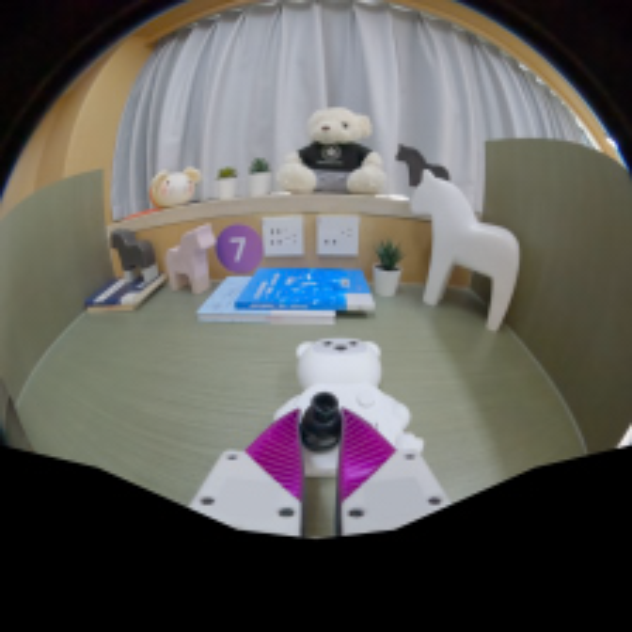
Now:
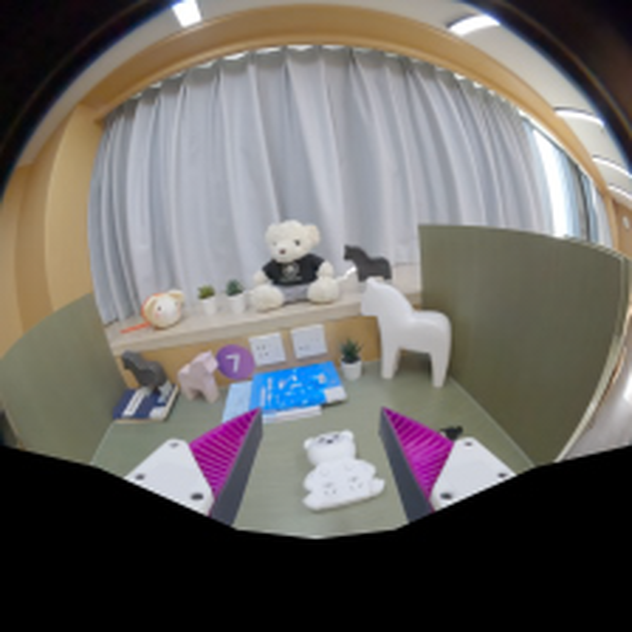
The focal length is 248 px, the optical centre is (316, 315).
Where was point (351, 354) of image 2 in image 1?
[389, 258]
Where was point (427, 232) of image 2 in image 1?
[495, 148]
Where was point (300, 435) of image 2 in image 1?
[296, 340]
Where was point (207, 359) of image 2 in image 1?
[202, 232]
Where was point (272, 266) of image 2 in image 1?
[310, 151]
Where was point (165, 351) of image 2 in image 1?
[161, 229]
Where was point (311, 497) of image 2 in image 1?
hidden
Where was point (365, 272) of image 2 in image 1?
[419, 176]
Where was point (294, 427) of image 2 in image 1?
[292, 333]
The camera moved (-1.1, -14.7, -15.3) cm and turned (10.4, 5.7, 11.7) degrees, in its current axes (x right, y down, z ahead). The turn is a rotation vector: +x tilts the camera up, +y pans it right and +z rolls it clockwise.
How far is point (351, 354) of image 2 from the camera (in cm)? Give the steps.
Match in image 1: (389, 258)
Lens distortion: small
With the camera's turn undone = (389, 258) rotated by (-10.4, -5.7, -11.7) degrees = (353, 294)
Disparity in y = 294 − 354 = -60 px
Pixels from centre = 294 − 315 = -21 px
Depth = (focal length × move down − pixels from centre × move ahead) / disparity = (248 × (-14.7) − (-21) × (-15.3)) / (-60) = (-3645.6 − 321.3) / (-60) = -3966.9 / (-60) = 66.1 cm
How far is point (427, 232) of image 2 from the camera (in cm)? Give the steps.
Match in image 1: (495, 148)
Lens distortion: too large to triangulate
Depth by eye ≈ 57.4 cm
